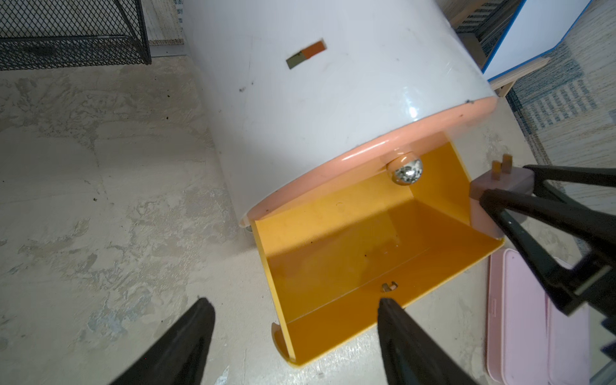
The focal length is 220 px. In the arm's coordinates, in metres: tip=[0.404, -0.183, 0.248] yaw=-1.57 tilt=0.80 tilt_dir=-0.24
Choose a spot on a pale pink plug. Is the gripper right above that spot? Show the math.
Pale pink plug: at (486, 216)
Where the gripper would land: (277, 290)
Offset right in the picture ≈ 0.176 m
Offset up in the picture ≈ 0.052 m
Picture right, in the arm's axes = (cos(yaw), sin(yaw)) = (cos(-1.57), sin(-1.57)) = (0.001, -1.000)
Picture up, in the arm's axes = (-sin(yaw), cos(yaw)) = (1.000, 0.001)
Move = offset right × picture right + offset up × picture up = 0.176 × (0.001, -1.000) + 0.052 × (1.000, 0.001) = (0.052, -0.176) m
Target = tip + move = (0.404, -0.183) + (0.052, -0.176) = (0.456, -0.359) m
Length of the move = √(0.052² + (-0.176)²) = 0.184 m
Lined up (within 0.02 m)? 0.184 ≥ 0.02, so no
